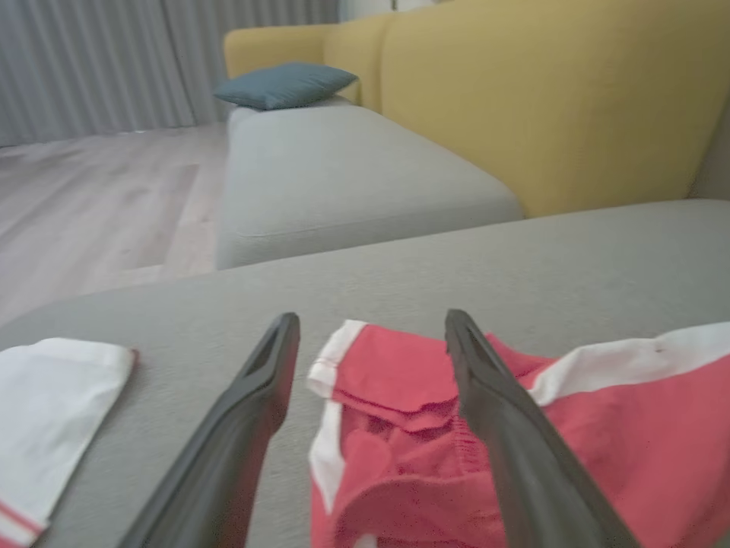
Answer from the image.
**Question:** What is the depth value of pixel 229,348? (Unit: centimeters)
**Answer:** 30.3 cm

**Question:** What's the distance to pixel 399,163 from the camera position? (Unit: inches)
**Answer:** 30.5 in

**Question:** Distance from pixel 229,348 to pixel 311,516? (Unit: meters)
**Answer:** 0.155 m

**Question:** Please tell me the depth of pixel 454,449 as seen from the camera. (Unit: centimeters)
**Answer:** 19.9 cm

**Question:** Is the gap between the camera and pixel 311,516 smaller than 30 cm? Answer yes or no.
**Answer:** Yes

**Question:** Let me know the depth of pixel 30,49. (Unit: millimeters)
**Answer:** 2844 mm

